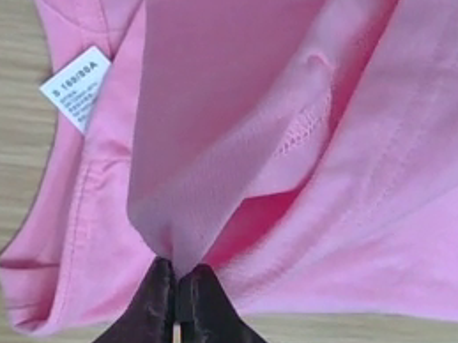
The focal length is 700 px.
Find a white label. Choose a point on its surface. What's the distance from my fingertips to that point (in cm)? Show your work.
Where the fingertips would meet: at (182, 271), depth ~ 14.9 cm
White label: at (73, 89), depth ~ 28.6 cm
Forward = object depth - fingertip depth = 28.6 - 14.9 = 13.7 cm
Right of the fingertips ~ -4.8 cm
Down from the fingertips ~ -5.8 cm
Straight-line distance = sqrt(forward**2 + right**2 + down**2) = sqrt(13.7**2 + (-4.8)**2 + (-5.8)**2) = 15.6 cm
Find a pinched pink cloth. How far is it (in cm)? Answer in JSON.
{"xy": [427, 23], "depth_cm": 21.5}
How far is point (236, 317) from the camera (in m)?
0.107
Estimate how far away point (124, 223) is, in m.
0.319
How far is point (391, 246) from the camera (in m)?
0.348
